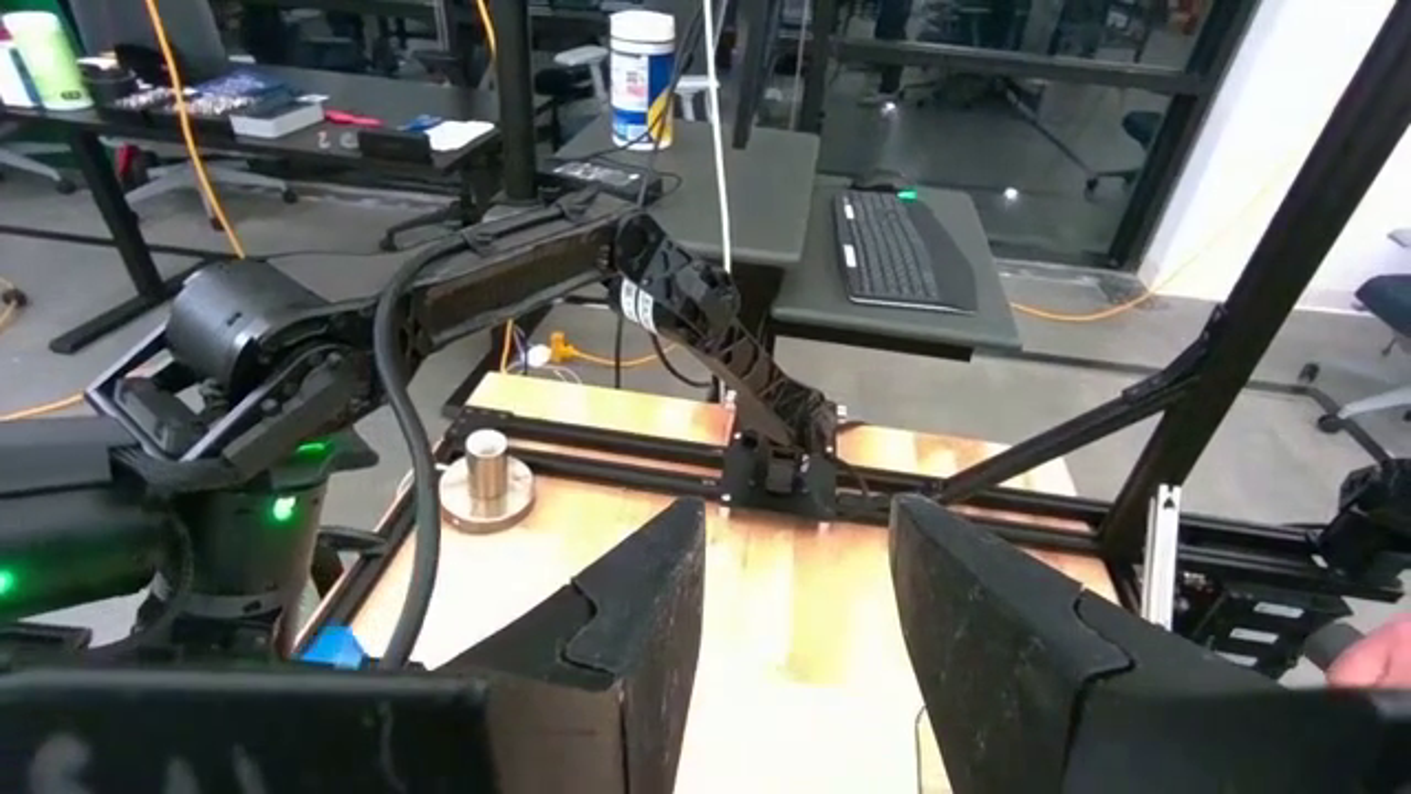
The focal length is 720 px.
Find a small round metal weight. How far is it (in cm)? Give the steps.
Location: (488, 481)
Edge pixels: (460, 528), (509, 457)
Apparent size = √((509 − 460)² + (528 − 457)²) = 86 px
Real size ≈ 8.7 cm
Distance = focal length × real size ÷ apparent size = 720 × 8.7 ÷ 86 = 72.8 cm
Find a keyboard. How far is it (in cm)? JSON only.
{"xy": [905, 263], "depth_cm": 114.3}
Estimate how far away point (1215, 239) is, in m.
3.143
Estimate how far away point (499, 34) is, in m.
0.940
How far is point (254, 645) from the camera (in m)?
0.299
